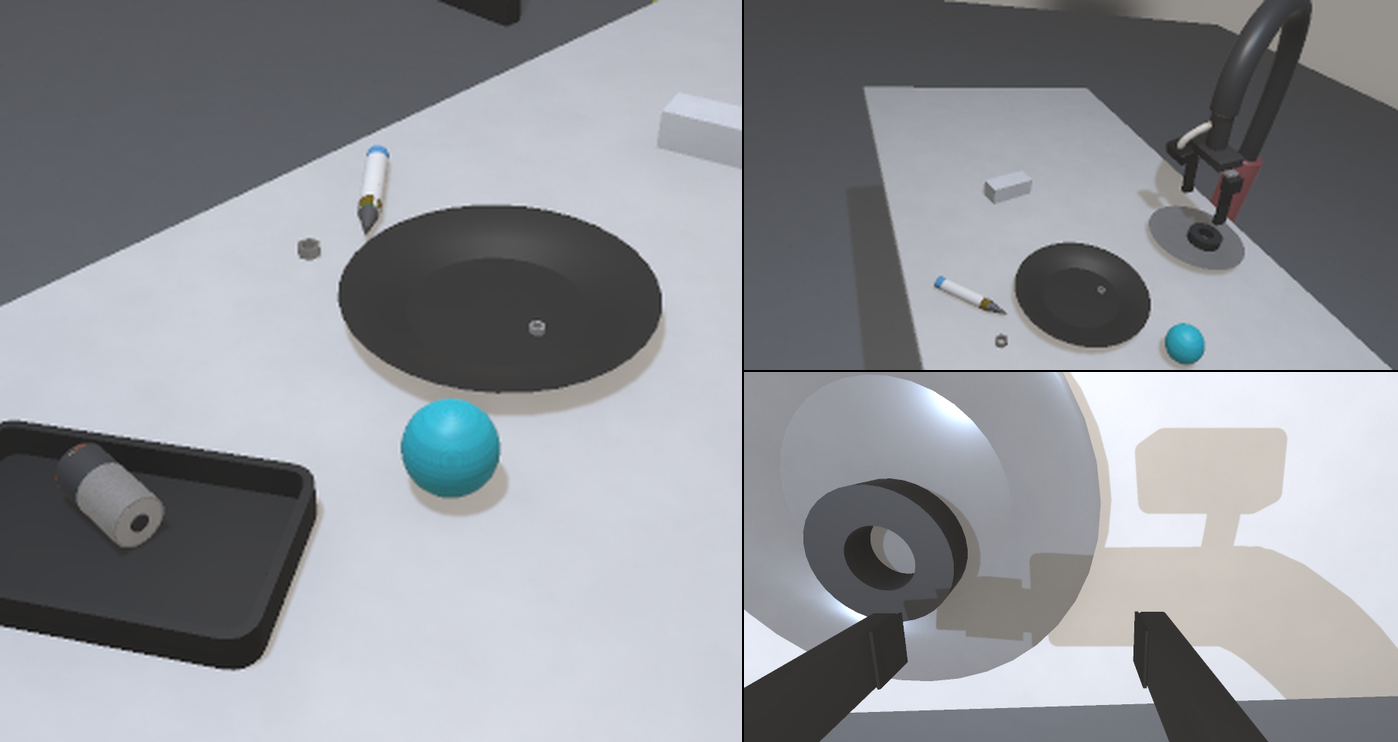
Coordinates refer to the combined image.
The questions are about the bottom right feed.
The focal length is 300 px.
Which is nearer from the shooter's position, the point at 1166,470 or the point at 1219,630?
the point at 1166,470

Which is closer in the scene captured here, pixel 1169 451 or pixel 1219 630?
pixel 1169 451

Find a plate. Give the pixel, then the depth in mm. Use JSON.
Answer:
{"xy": [948, 448], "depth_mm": 138}

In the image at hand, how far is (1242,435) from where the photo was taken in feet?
0.45

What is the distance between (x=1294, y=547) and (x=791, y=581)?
26.1cm

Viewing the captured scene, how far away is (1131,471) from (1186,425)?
0.03 metres

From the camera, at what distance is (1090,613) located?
0.17 metres

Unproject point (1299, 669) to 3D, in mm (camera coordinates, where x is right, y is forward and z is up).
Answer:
(141, 187, -69)

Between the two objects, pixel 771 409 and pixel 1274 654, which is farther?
pixel 1274 654

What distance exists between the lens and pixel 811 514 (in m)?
0.13

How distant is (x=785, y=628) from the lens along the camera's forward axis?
0.525 ft

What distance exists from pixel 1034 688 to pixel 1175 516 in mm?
137

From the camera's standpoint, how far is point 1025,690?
197 mm

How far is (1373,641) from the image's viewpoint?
7.01 inches

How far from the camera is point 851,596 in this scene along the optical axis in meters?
0.15

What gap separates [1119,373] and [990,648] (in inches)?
5.84

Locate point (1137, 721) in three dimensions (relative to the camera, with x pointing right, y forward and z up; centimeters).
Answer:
(23.4, 106.2, -57.8)

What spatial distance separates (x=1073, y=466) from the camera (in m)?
0.13
